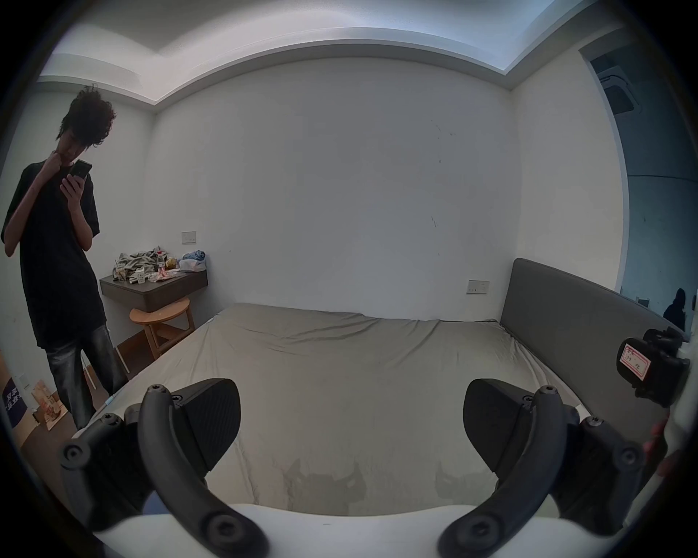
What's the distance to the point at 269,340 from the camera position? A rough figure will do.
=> 1.01 metres
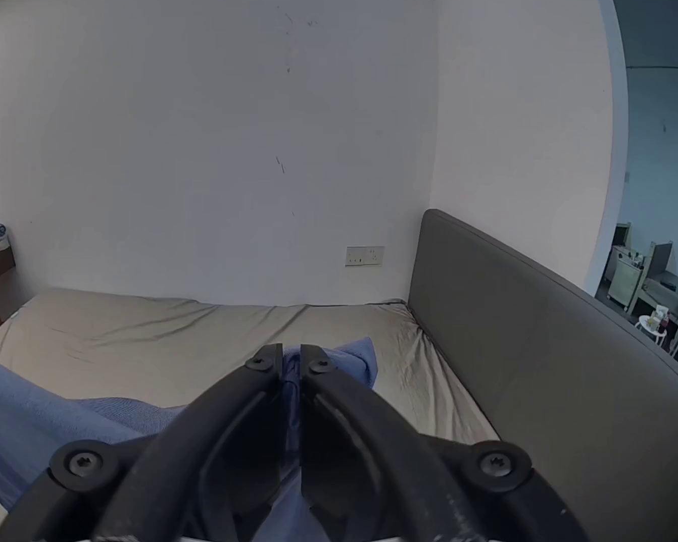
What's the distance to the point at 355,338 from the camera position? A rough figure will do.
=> 1.19 metres
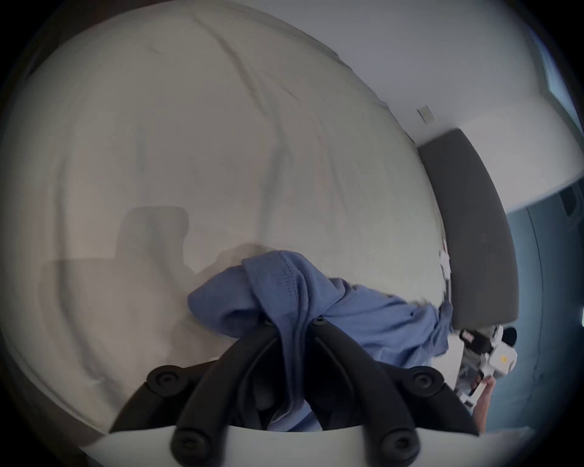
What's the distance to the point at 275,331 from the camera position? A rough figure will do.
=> 0.08 metres
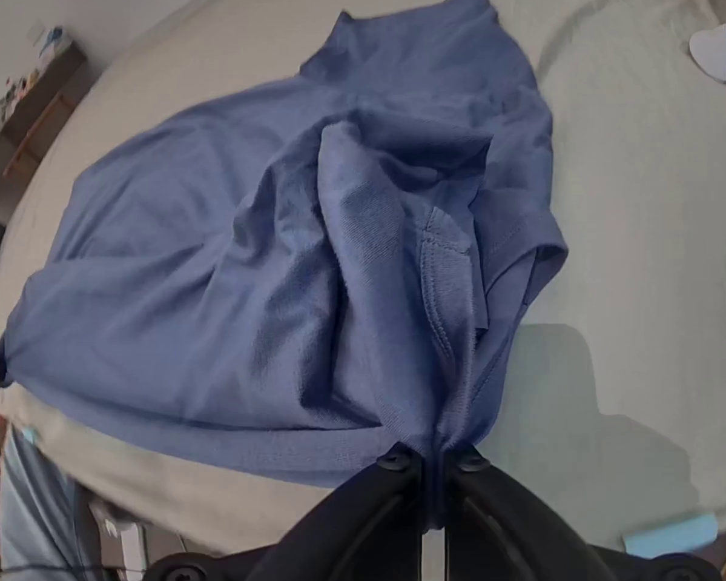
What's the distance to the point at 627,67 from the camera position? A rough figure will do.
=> 0.19 metres
